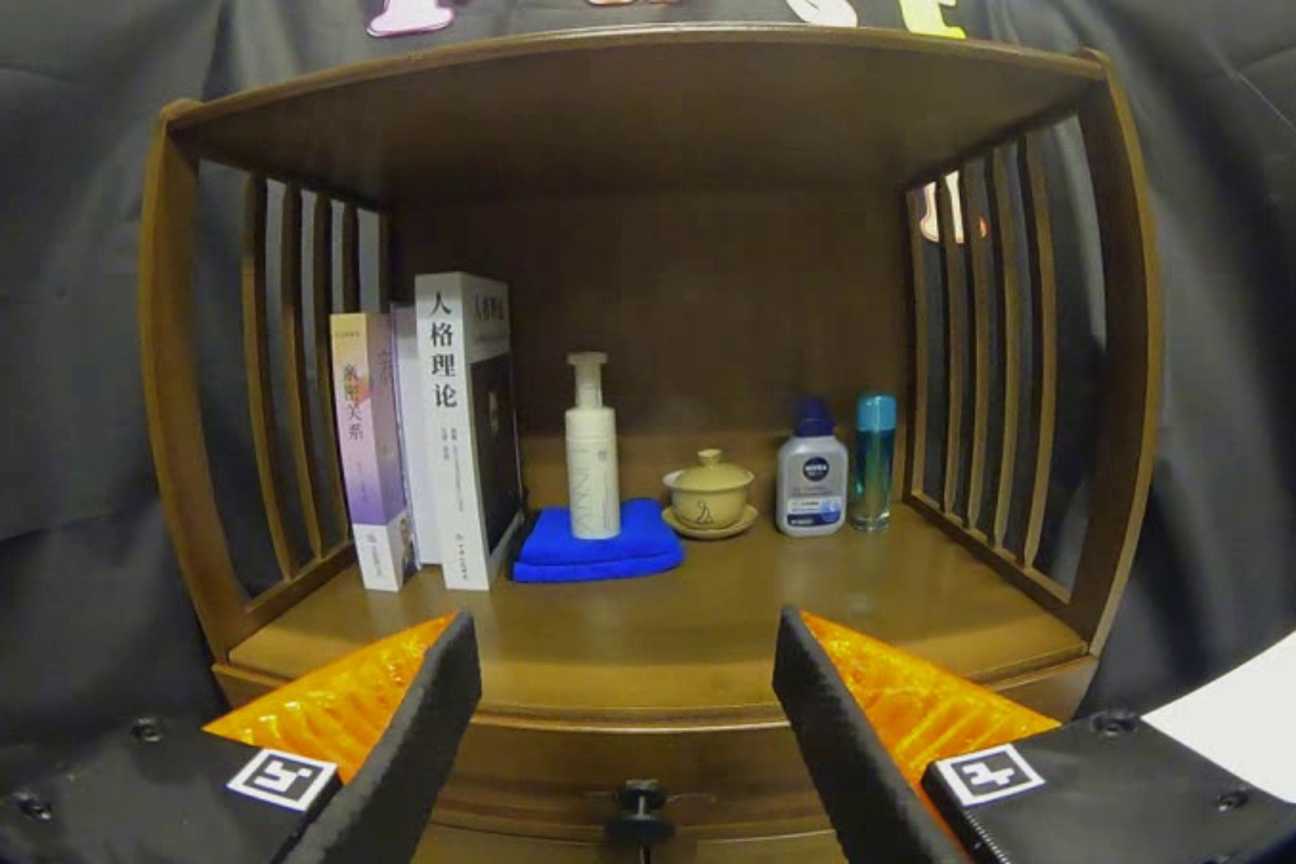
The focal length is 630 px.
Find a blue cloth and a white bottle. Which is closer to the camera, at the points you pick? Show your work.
Blue cloth: pixel (643, 553), depth: about 46.2 cm
White bottle: pixel (591, 419), depth: about 51.1 cm
Compare the depths: 46.2 < 51.1
Answer: blue cloth
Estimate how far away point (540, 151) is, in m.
0.43
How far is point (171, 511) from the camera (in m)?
0.28
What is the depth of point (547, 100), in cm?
32.7
